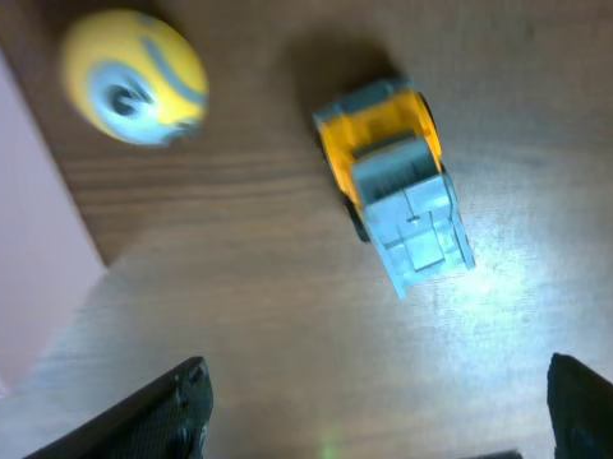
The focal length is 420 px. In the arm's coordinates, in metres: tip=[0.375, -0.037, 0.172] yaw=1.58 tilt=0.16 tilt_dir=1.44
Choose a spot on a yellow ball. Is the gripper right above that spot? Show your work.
Yellow ball: at (133, 74)
Where the gripper would land: (325, 160)
Error right in the image ~ -0.079 m
Error up in the image ~ 0.056 m
Image right, in the arm's axes = (cos(yaw), sin(yaw)) = (cos(1.58), sin(1.58)) = (-0.009, 1.000)
Image up, in the arm's axes = (-sin(yaw), cos(yaw)) = (-1.000, -0.009)
Move = error right * image right + error up * image up = -0.079 * (-0.009, 1.000) + 0.056 * (-1.000, -0.009) = (-0.055, -0.080) m
Target = tip + move = (0.375, -0.037) + (-0.055, -0.080) = (0.320, -0.117) m
Length of the move = sqrt((-0.055)**2 + (-0.080)**2) = 0.097 m
Lined up (within 0.02 m)? 0.097 >= 0.02, so no
